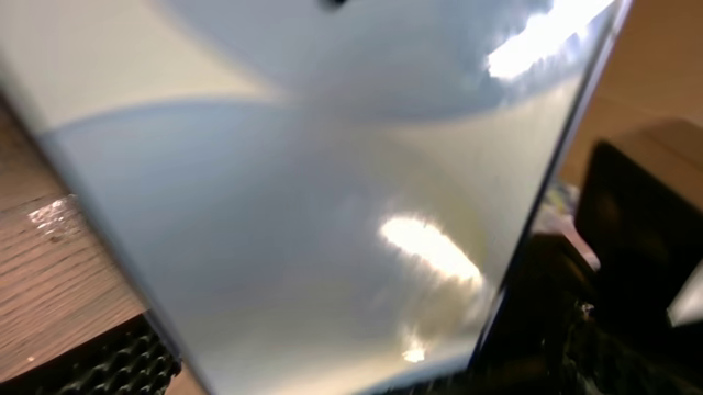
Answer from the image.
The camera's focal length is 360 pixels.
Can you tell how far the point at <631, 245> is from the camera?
10.2 centimeters
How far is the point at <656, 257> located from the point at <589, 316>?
4.1 centimeters
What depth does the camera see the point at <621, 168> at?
10.0 centimeters
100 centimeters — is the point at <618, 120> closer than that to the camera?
yes
